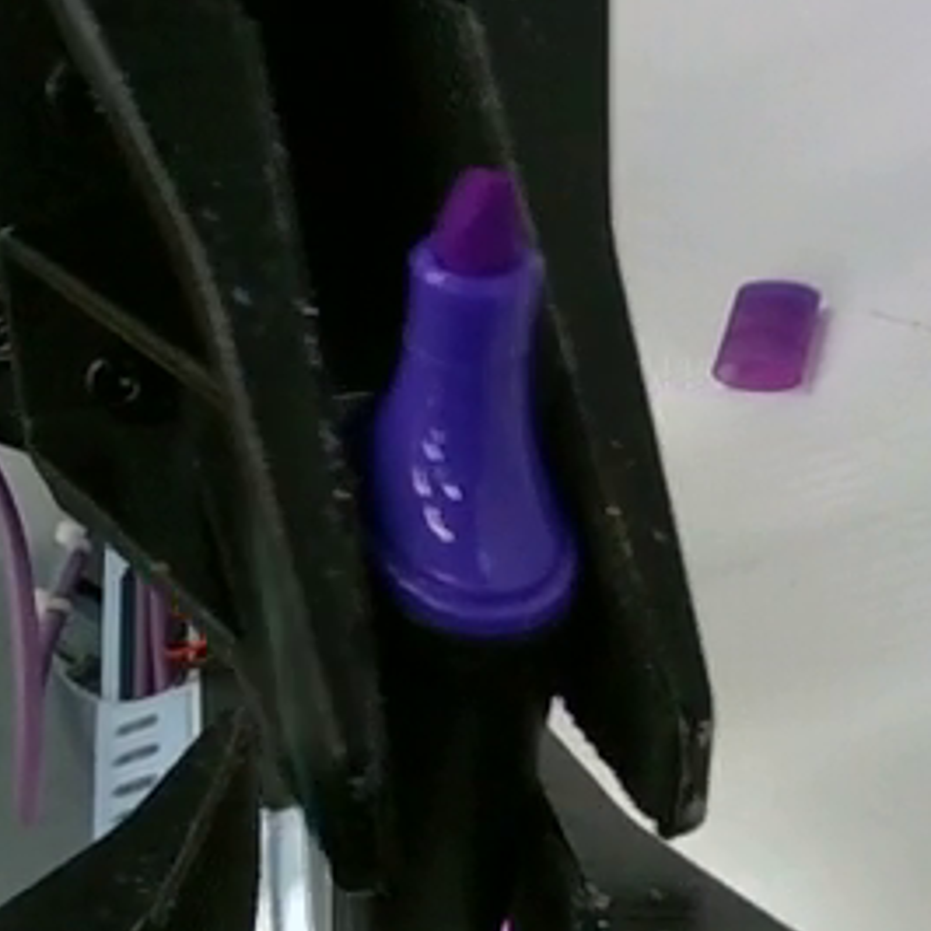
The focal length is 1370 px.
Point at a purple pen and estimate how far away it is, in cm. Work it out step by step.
Location: (467, 530)
Edges: (434, 220), (485, 637)
Size in the image = √((485 − 434)² + (637 − 220)²) = 420 px
Real size ≈ 2.8 cm
Depth = focal length × real size ÷ size in the image = 1370 × 2.8 ÷ 420 = 9.1 cm
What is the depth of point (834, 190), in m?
0.43
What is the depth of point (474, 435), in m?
0.09
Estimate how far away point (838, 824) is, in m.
0.34
